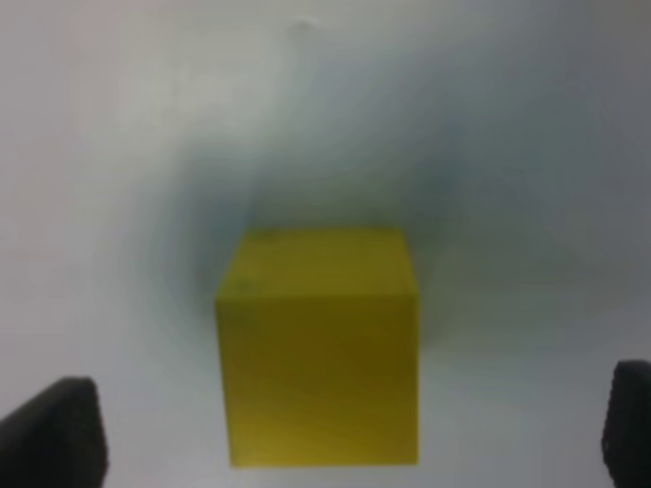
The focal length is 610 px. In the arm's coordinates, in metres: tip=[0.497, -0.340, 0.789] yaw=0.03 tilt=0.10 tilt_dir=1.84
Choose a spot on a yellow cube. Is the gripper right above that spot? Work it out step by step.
Yellow cube: at (320, 342)
Going straight down, the gripper lands at: (347, 399)
Gap right in the picture ≈ -0.006 m
Gap up in the picture ≈ 0.012 m
Picture right, in the arm's axes = (cos(yaw), sin(yaw)) = (cos(0.03), sin(0.03)) = (1.000, 0.030)
Picture up, in the arm's axes = (-sin(yaw), cos(yaw)) = (-0.030, 1.000)
Move = gap right × picture right + gap up × picture up = -0.006 × (1.000, 0.030) + 0.012 × (-0.030, 1.000) = (-0.006, 0.012) m
Target = tip + move = (0.497, -0.340) + (-0.006, 0.012) = (0.491, -0.328) m
Distance to move = √((-0.006)² + 0.012²) = 0.013 m
Lined up (within 0.02 m)? 0.013 < 0.02, so yes
